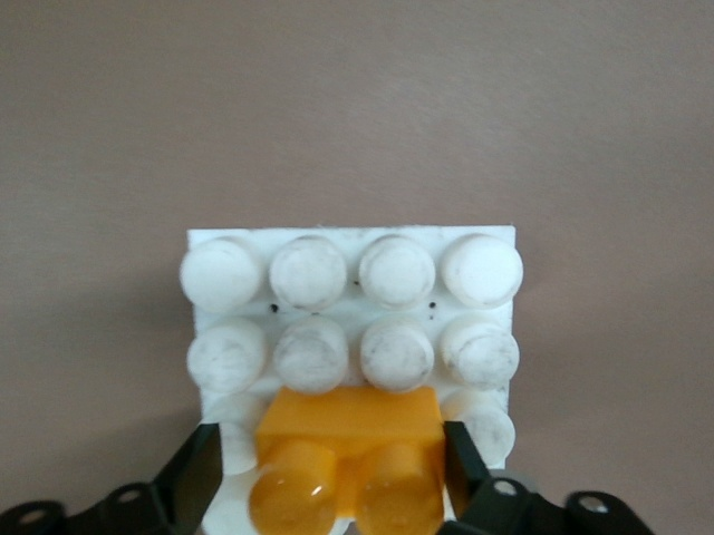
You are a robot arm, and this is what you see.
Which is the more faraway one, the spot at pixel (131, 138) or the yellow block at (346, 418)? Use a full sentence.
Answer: For the spot at pixel (131, 138) versus the yellow block at (346, 418), the deeper object is the spot at pixel (131, 138).
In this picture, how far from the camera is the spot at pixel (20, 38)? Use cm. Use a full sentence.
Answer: The camera sees the spot at pixel (20, 38) at a depth of 15.7 centimetres.
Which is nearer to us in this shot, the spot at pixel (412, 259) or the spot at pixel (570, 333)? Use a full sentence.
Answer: Between the spot at pixel (412, 259) and the spot at pixel (570, 333), the one more in the foreground is the spot at pixel (412, 259).
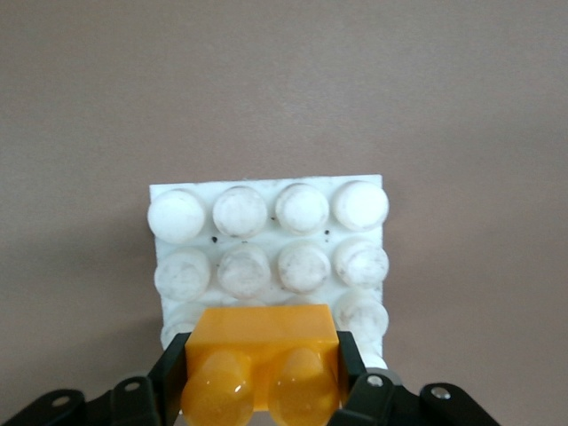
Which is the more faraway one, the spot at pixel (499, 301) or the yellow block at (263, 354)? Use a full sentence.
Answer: For the spot at pixel (499, 301) versus the yellow block at (263, 354), the deeper object is the spot at pixel (499, 301).
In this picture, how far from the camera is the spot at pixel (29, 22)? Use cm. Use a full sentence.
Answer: The camera sees the spot at pixel (29, 22) at a depth of 16.8 centimetres.
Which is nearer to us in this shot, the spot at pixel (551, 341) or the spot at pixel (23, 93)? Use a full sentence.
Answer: Between the spot at pixel (551, 341) and the spot at pixel (23, 93), the one more in the foreground is the spot at pixel (23, 93).
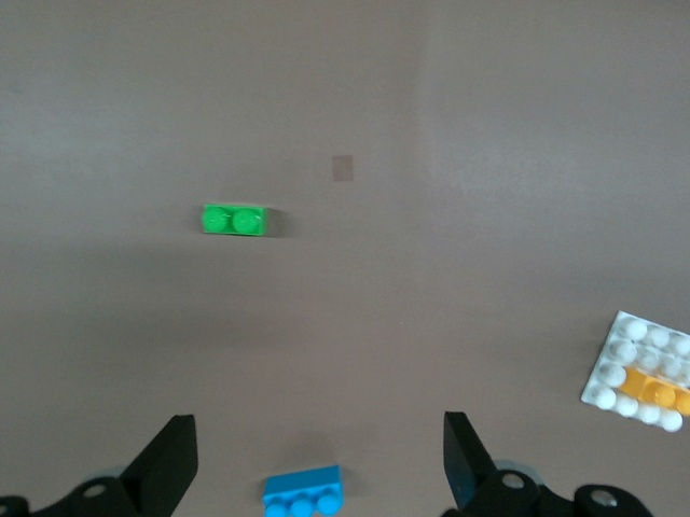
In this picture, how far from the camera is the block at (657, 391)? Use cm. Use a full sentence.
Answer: The camera sees the block at (657, 391) at a depth of 53.0 centimetres.
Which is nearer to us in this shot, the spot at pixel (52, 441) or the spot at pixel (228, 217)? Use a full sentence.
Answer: Between the spot at pixel (52, 441) and the spot at pixel (228, 217), the one more in the foreground is the spot at pixel (228, 217).
